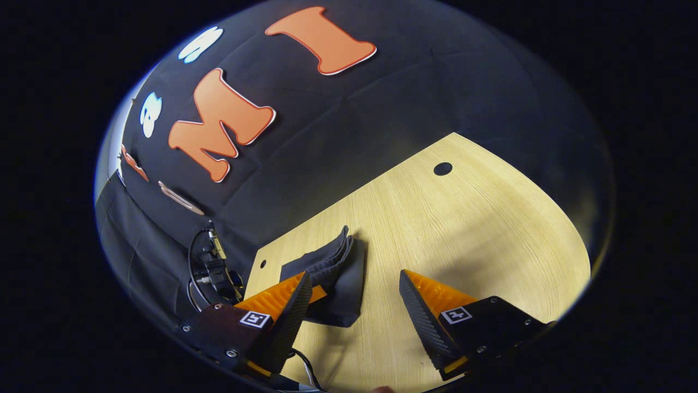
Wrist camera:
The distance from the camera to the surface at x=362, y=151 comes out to 48.5 cm.
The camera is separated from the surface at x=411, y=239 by 33.1 cm.
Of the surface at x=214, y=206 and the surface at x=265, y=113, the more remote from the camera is the surface at x=214, y=206.
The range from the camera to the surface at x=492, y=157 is 31.9 cm.
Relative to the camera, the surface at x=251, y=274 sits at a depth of 68.0 cm.
